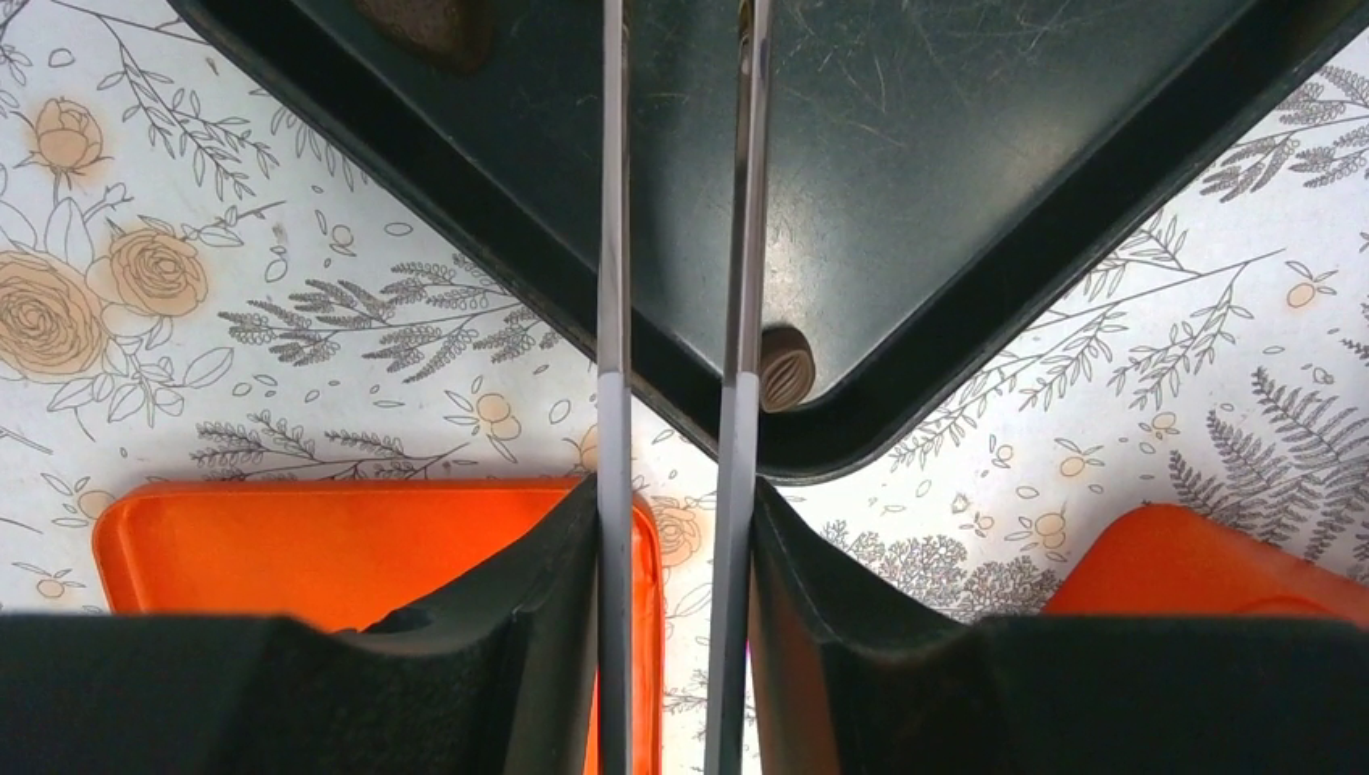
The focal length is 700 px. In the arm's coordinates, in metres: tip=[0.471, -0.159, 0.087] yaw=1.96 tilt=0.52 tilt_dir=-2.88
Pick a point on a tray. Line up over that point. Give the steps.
Tray: at (969, 129)
Where the gripper would land: (666, 389)
Offset right in the image ≈ 0.089 m
Offset up in the image ≈ 0.072 m
Image right, in the arm's axes = (cos(yaw), sin(yaw)) = (cos(1.96), sin(1.96)) = (-0.379, 0.925)
Image up, in the arm's axes = (-sin(yaw), cos(yaw)) = (-0.925, -0.379)
Move = offset right · image right + offset up · image up = 0.089 · (-0.379, 0.925) + 0.072 · (-0.925, -0.379) = (-0.100, 0.055) m
Goal = tip + move = (0.471, -0.159) + (-0.100, 0.055) = (0.371, -0.104) m
Length of the move = √((-0.100)² + 0.055²) = 0.114 m
Lined up to begin with (within 0.02 m)? 0.114 ≥ 0.02, so no
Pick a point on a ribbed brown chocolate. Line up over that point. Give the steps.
Ribbed brown chocolate: at (787, 368)
Where the gripper would land: (666, 389)
Offset right in the image ≈ 0.037 m
Offset up in the image ≈ 0.003 m
Image right, in the arm's axes = (cos(yaw), sin(yaw)) = (cos(1.96), sin(1.96)) = (-0.379, 0.925)
Image up, in the arm's axes = (-sin(yaw), cos(yaw)) = (-0.925, -0.379)
Move = offset right · image right + offset up · image up = 0.037 · (-0.379, 0.925) + 0.003 · (-0.925, -0.379) = (-0.017, 0.033) m
Goal = tip + move = (0.471, -0.159) + (-0.017, 0.033) = (0.454, -0.126) m
Length of the move = √((-0.017)² + 0.033²) = 0.037 m
Lined up to begin with (within 0.02 m)? 0.037 ≥ 0.02, so no
